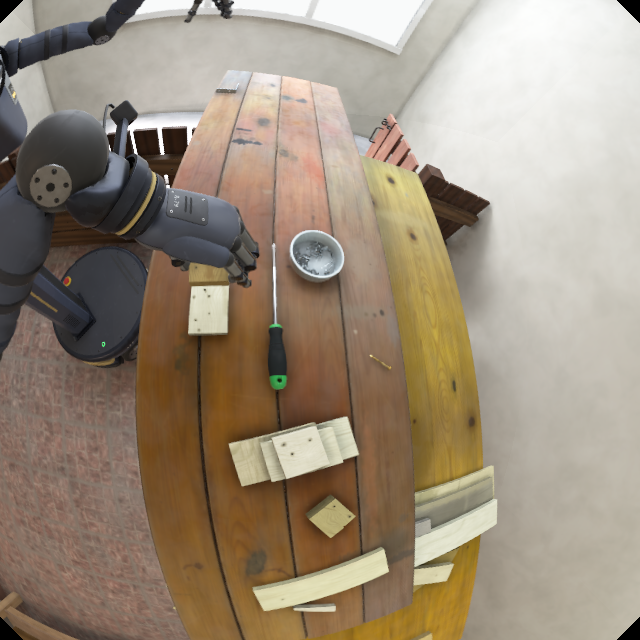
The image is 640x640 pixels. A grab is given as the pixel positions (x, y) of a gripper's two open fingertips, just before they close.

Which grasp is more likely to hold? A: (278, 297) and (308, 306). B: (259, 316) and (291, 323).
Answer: B

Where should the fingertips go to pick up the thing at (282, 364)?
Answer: [[257, 342], [292, 336]]

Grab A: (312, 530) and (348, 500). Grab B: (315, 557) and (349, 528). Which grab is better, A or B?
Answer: A

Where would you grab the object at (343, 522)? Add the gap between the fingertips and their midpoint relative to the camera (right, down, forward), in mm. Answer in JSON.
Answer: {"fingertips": [[311, 529], [345, 498]], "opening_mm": 73, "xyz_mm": [13, 295, 324]}

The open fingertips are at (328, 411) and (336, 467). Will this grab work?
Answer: No

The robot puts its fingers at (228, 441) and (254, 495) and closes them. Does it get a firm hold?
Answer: No

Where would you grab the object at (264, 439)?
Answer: [[269, 426], [286, 482]]

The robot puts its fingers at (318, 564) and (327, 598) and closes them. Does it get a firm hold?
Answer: Yes

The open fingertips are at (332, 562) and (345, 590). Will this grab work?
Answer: Yes

